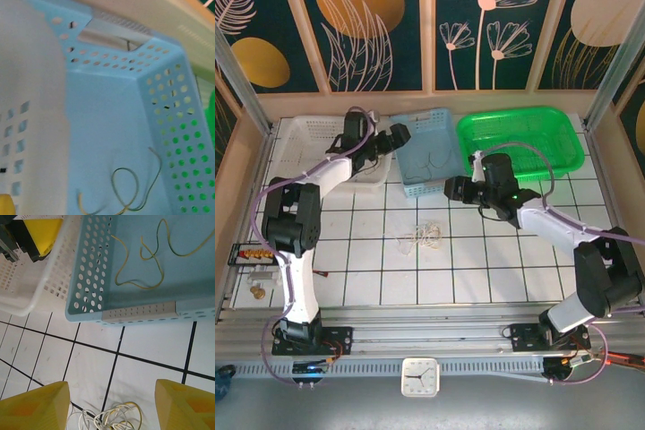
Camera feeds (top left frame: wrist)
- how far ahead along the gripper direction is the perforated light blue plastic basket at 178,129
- about 7.4 inches
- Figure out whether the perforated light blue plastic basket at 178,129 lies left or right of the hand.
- right
